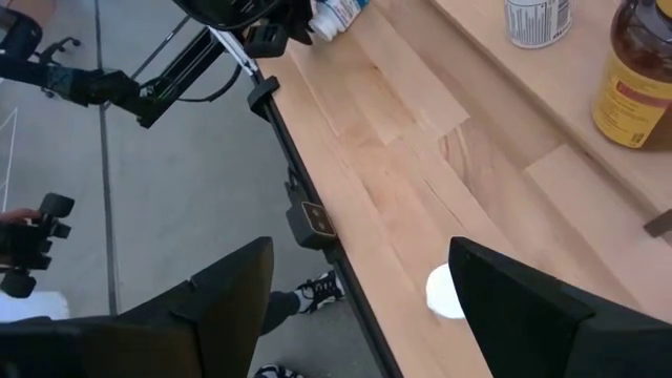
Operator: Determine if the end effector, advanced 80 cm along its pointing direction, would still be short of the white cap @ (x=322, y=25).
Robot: no
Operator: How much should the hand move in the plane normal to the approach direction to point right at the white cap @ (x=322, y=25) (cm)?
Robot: left by 2.7 and up by 10.7
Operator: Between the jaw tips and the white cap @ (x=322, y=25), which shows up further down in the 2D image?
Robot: the jaw tips
